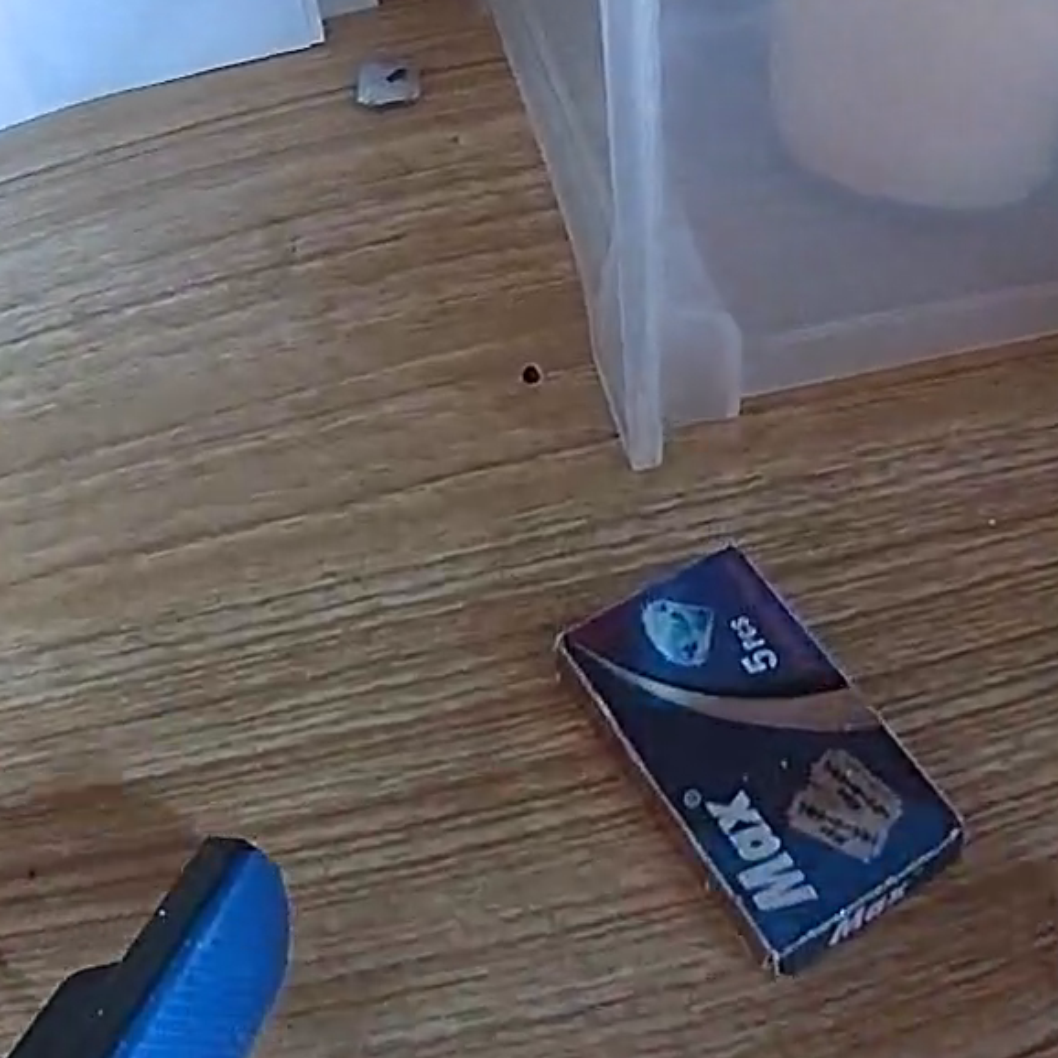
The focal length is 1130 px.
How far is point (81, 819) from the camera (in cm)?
12.9
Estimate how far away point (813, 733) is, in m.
0.13
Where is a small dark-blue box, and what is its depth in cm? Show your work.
Pixel: (806, 809)
Opposite edges: (669, 810), (850, 685)
Span in pixels = sqrt((850 - 669)^2 + (810 - 685)^2) = 220 px
True span: about 2.6 cm
Distance from the camera = focal length * true span / span in pixels = 1130 * 2.6 / 220 = 13.4 cm
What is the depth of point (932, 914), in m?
0.12
